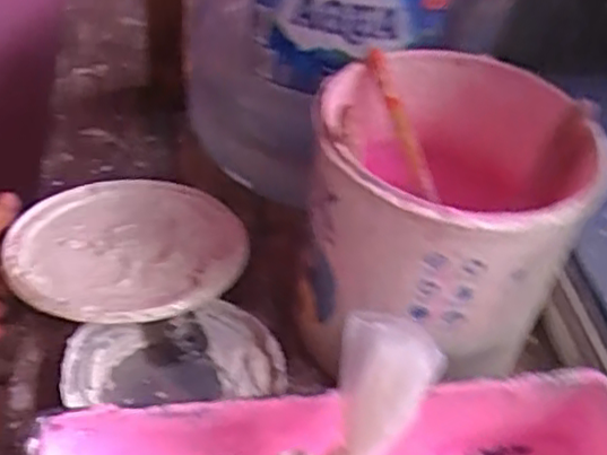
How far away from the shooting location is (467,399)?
46.3cm

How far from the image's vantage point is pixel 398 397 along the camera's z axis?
37.0 cm

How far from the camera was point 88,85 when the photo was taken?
76.4 centimetres

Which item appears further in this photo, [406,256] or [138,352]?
[138,352]

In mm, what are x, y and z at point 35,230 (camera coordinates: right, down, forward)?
(-213, 3, 594)

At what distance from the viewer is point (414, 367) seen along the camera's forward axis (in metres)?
0.36

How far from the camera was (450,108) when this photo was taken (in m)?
0.53

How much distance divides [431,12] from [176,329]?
27.6cm

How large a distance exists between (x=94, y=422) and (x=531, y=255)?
27.3cm

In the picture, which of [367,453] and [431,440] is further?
[431,440]

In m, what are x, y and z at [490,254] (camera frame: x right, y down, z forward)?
(0.104, 0.015, 0.423)

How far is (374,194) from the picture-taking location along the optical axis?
0.42 m

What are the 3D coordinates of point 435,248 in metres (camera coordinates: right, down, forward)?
(0.074, 0.012, 0.424)

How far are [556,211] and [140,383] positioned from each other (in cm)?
29.1

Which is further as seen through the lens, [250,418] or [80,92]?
[80,92]

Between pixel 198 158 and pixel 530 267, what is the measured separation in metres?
0.36

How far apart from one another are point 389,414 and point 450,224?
10.7 centimetres

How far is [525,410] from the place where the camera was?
473mm

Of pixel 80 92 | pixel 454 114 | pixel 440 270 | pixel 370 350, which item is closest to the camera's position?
pixel 370 350

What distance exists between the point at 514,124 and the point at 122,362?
0.32 metres

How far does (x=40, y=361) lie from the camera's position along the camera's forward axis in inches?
20.76

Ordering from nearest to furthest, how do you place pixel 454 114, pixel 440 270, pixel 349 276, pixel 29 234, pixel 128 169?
pixel 440 270 → pixel 349 276 → pixel 454 114 → pixel 29 234 → pixel 128 169

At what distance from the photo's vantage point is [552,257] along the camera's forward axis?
1.484 feet
